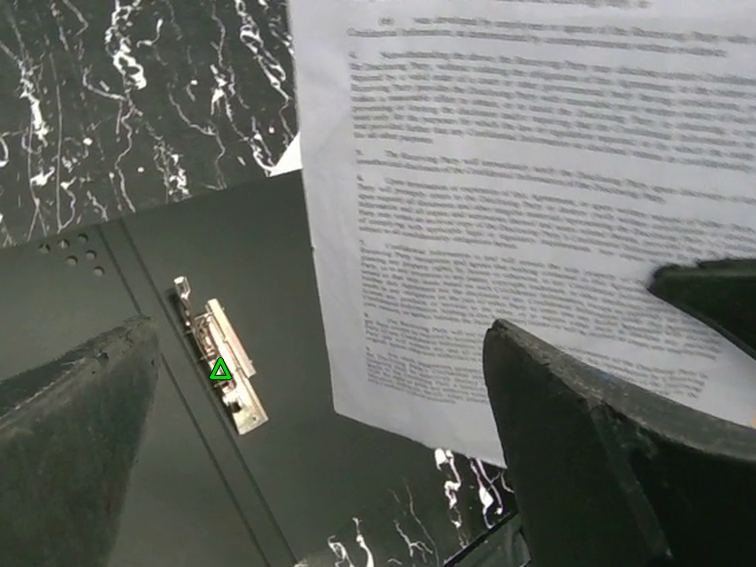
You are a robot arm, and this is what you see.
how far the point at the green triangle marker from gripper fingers 0.333 m.
